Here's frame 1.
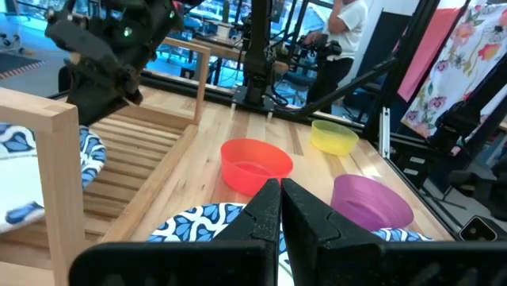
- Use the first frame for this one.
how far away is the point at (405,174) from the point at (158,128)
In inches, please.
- ~30.6 in
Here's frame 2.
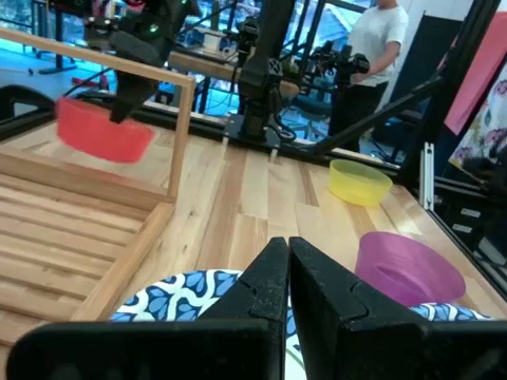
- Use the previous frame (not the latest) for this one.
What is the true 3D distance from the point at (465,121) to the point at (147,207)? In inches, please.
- ~35.0 in
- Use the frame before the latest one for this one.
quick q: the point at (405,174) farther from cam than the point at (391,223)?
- yes
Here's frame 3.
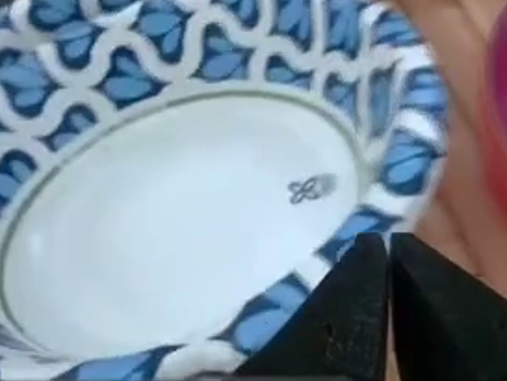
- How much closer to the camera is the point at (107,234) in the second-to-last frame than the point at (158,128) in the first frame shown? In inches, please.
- 6.0 in
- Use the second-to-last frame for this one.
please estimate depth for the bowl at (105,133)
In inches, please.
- ~17.1 in
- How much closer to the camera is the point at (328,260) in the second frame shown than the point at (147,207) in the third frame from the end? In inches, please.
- 8.9 in
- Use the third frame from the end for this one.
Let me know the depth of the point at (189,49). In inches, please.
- ~20.4 in
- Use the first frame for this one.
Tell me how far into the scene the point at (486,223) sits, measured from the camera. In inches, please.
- ~14.9 in
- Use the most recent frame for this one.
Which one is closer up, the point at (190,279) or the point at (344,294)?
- the point at (344,294)
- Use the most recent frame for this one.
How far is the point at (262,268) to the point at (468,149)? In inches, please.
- ~4.1 in
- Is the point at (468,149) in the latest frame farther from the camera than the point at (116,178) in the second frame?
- no
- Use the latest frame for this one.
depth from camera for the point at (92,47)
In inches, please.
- ~10.0 in
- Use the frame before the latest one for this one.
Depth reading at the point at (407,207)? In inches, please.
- ~27.1 in
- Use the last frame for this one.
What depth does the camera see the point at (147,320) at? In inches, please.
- ~8.6 in
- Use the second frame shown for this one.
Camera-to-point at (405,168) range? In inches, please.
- ~31.4 in
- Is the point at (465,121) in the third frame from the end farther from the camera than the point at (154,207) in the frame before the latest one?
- yes
